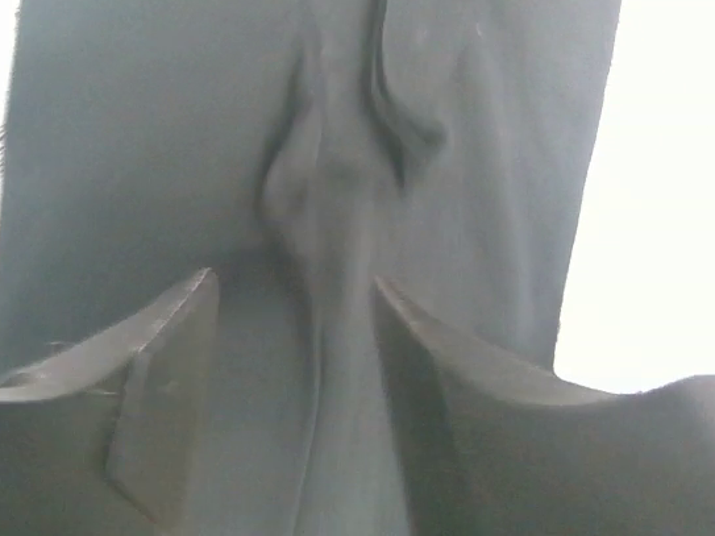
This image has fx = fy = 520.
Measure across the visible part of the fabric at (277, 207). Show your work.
True size ≈ 23.0 cm
Edge pixels: (4, 184), (573, 233)
Apparent size = sqrt((573 - 4)^2 + (233 - 184)^2) = 571 px
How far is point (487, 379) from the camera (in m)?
0.076
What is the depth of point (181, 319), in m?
0.117
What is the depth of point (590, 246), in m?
0.241
